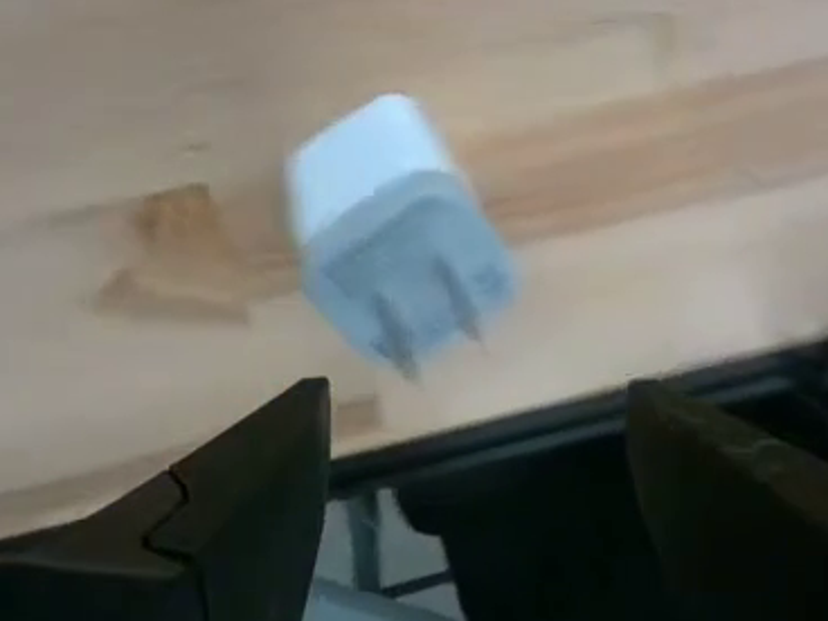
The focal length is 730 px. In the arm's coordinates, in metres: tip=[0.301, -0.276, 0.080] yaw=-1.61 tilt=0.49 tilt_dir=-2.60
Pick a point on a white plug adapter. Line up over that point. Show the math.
White plug adapter: pixel (392, 230)
Where the gripper would land: (433, 298)
Error right in the picture ~ -0.007 m
Error up in the picture ~ 0.013 m
Picture right, in the arm's axes = (cos(yaw), sin(yaw)) = (cos(-1.61), sin(-1.61)) = (-0.039, -0.999)
Picture up, in the arm's axes = (-sin(yaw), cos(yaw)) = (0.999, -0.039)
Move = error right * picture right + error up * picture up = -0.007 * (-0.039, -0.999) + 0.013 * (0.999, -0.039) = (0.013, 0.006) m
New position = tip + move = (0.301, -0.276) + (0.013, 0.006) = (0.314, -0.270) m
Distance to move = sqrt(0.013**2 + 0.006**2) = 0.014 m
Already lined up (within 0.02 m)? 0.014 < 0.02, so yes
